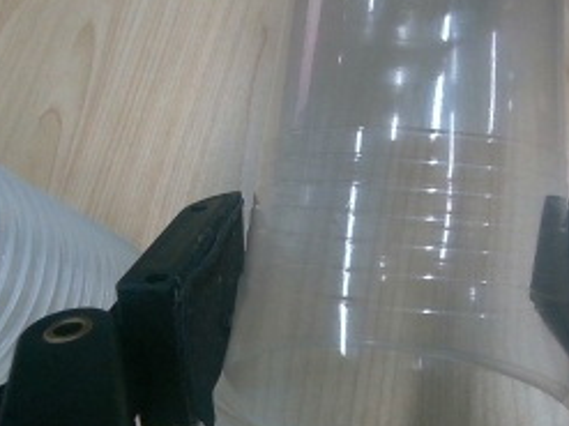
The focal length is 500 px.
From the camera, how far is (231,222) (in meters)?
0.097

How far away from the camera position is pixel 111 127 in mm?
230

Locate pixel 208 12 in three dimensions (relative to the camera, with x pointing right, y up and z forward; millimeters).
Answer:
(-35, 94, 242)

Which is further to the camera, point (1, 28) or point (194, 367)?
point (1, 28)

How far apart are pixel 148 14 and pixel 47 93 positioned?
0.060 m

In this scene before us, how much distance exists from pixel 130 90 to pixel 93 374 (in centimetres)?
19.4

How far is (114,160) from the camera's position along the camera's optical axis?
22.2 cm

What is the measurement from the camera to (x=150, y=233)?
7.97 inches

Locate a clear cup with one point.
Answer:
(408, 224)

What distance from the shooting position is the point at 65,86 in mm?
248

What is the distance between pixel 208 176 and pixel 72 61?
10.4cm

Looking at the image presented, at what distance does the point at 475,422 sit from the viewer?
5.64 inches

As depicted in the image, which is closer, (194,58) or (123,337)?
(123,337)

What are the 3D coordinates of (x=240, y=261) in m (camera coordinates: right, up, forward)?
(-0.008, -0.010, 0.102)

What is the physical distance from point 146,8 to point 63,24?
0.149 ft

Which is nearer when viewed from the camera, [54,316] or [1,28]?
[54,316]

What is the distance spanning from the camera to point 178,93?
0.745ft

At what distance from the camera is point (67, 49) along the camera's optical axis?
259 mm
